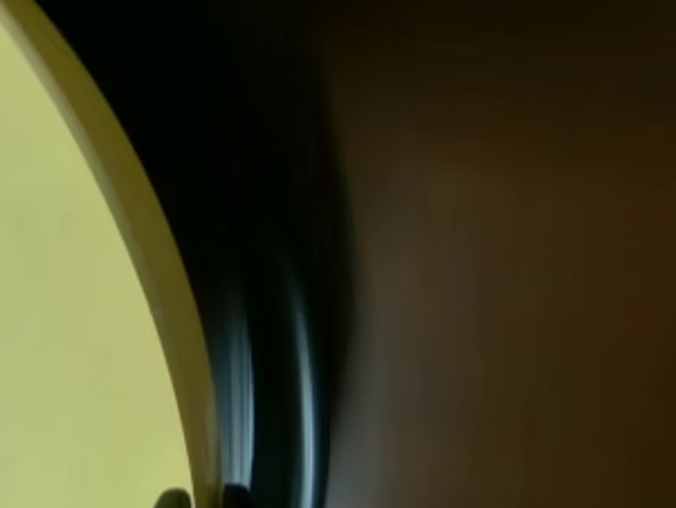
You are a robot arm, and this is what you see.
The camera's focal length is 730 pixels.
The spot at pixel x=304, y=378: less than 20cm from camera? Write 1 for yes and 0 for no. 1
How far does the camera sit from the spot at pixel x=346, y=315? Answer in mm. 160mm
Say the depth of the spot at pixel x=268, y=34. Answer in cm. 14.0cm
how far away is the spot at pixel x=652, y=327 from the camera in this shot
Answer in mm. 162mm
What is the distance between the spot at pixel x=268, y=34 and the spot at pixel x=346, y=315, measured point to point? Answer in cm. 6.0cm
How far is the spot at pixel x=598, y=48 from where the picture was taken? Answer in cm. 14.3cm
